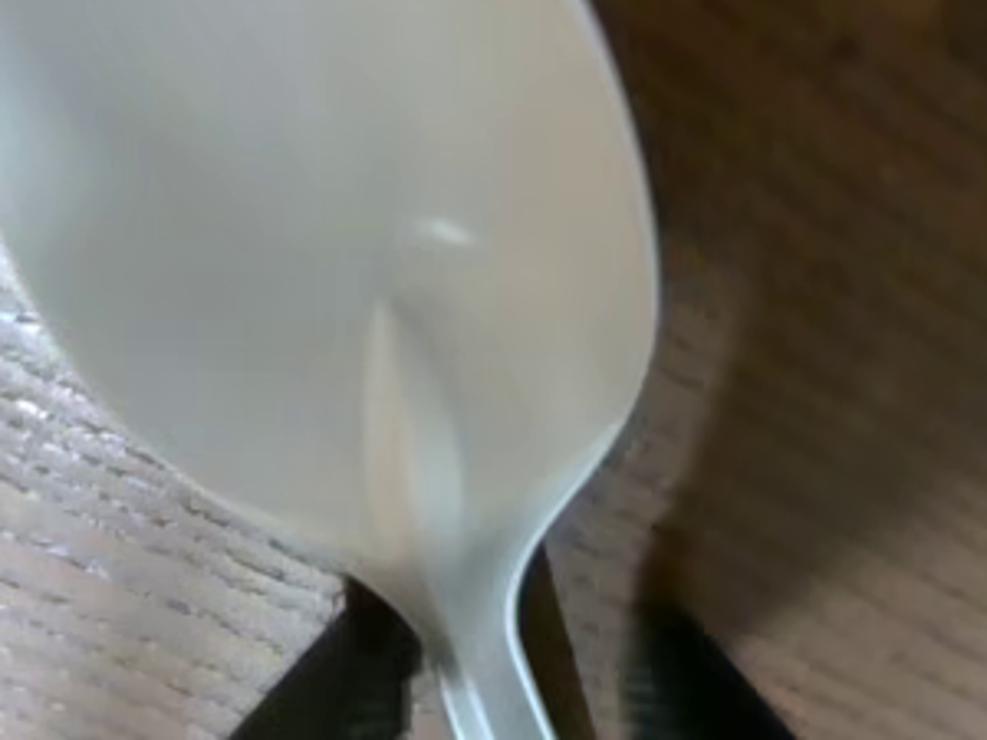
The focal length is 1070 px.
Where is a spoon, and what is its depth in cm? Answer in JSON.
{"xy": [278, 100], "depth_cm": 6.0}
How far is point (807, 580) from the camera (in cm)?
9.3
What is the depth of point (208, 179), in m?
0.062
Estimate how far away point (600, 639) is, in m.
0.096
